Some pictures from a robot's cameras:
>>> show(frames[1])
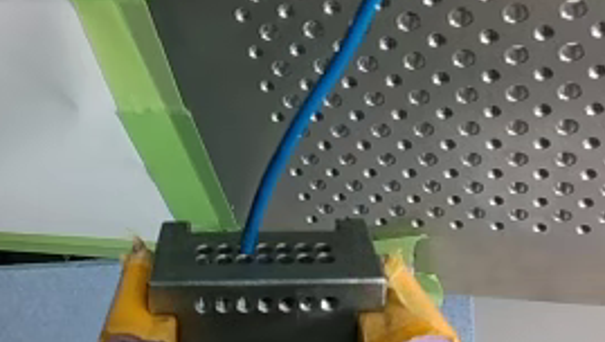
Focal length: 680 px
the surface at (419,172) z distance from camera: 35 cm
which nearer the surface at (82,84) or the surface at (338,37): the surface at (338,37)
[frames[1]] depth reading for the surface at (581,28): 27 cm
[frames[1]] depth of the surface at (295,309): 12 cm
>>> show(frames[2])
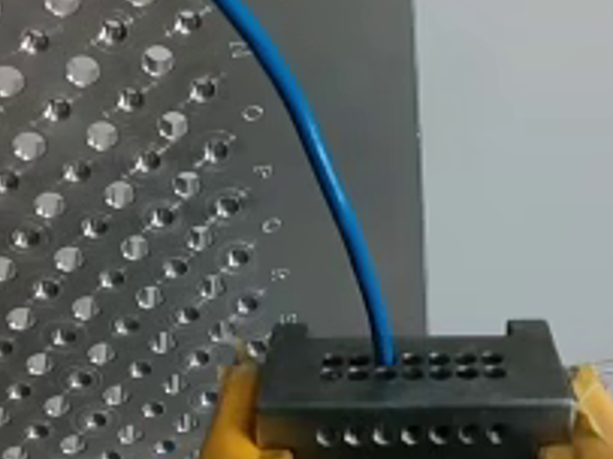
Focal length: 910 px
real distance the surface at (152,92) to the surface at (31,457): 15 cm
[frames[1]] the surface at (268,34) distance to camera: 30 cm
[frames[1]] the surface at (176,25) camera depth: 31 cm
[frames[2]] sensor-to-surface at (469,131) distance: 101 cm
